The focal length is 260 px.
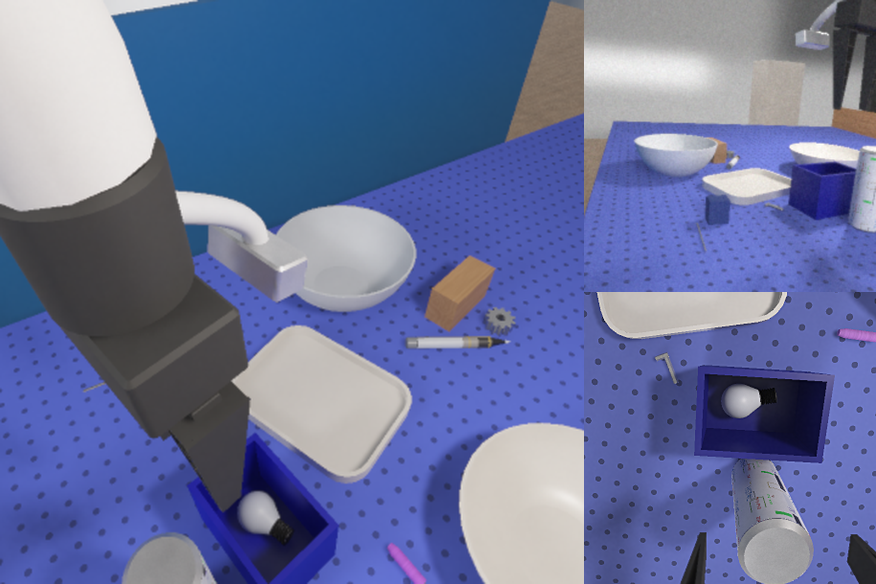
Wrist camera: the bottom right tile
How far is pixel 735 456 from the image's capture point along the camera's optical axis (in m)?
0.226

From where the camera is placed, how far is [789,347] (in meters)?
0.275

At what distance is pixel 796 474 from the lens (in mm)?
318

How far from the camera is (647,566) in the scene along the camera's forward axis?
350 mm

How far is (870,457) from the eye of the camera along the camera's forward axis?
12.38 inches

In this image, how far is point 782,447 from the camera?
0.806 feet

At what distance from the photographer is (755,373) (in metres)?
0.206

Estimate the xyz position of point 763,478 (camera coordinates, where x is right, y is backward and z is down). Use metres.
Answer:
(0.031, -0.245, 0.036)

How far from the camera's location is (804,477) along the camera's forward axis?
0.319 meters

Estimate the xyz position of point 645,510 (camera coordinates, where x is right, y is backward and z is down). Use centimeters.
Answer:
(-10.3, -32.7, 8.8)

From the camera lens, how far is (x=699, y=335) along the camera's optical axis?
0.883ft

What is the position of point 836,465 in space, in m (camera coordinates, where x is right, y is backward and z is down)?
(0.126, -0.316, 0.031)
